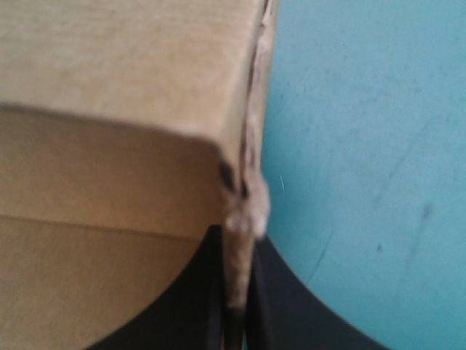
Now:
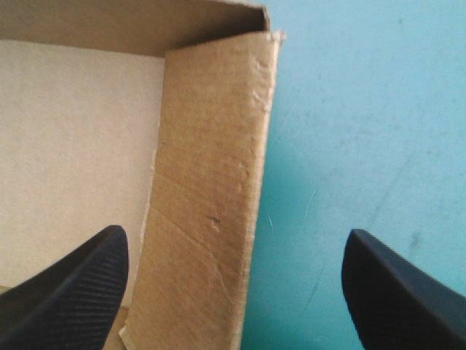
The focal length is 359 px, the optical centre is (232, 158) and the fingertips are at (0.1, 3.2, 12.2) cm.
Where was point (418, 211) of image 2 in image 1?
[431, 181]
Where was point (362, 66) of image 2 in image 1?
[387, 22]
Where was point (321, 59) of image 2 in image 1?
[345, 12]
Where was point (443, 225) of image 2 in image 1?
[455, 197]
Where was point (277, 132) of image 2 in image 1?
[295, 88]
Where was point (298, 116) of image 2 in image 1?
[318, 72]
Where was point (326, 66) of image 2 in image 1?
[350, 20]
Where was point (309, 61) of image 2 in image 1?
[334, 13]
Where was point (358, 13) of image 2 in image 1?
out of view
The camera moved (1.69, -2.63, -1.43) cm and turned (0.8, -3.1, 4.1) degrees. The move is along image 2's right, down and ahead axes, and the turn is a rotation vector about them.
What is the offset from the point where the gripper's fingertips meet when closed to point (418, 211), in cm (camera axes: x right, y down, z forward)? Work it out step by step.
Match in image 1: (431, 181)
Lens distortion: small
Corrected for the turn = (431, 181) rotated by (-0.8, 3.1, -4.1) degrees = (459, 171)
Disparity in x = 459 - 418 = 41 px
Pixels from centre = 459 - 232 = 227 px
Depth = (focal length * move right - pixels from centre * move ahead) / disparity = (359 * 1.69 - 227 * (-1.43)) / 41 = (606.71 - (-324.61)) / 41 = 931.32 / 41 = 22.7 cm
Right of the camera ~ 11.6 cm
Down from the camera ~ 3.4 cm
From the fingertips = (right, down, depth) - fingertips = (11.6, 3.4, 22.7) - (0.1, 3.2, 12.2) = (11.5, 0.2, 10.5) cm
Would the fingertips close on that exact spot? no
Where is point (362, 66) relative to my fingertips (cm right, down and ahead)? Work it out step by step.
Match in image 1: (387, 22)
Lens distortion: small
Corrected for the turn = (387, 22) rotated by (-0.8, 3.1, -4.1) degrees = (399, 13)
Disparity in y = 13 - 66 = -53 px
Pixels from centre = 13 - 158 = -145 px
Depth = (focal length * move down - pixels from centre * move ahead) / disparity = (359 * (-2.63) - (-145) * (-1.43)) / (-53) = (-944.17 - 207.35) / (-53) = -1151.52 / (-53) = 21.7 cm
Right of the camera = (x - centre x) * depth / focal length = (362 - 232) * 21.7 / 359 = 7.9 cm
Down from the camera = (y - centre y) * depth / focal length = (66 - 158) * 21.7 / 359 = -5.6 cm
From the fingertips = (right, down, depth) - fingertips = (7.9, -5.6, 21.7) - (0.1, 3.2, 12.2) = (7.8, -8.8, 9.5) cm
Would the fingertips close on that exact spot? no
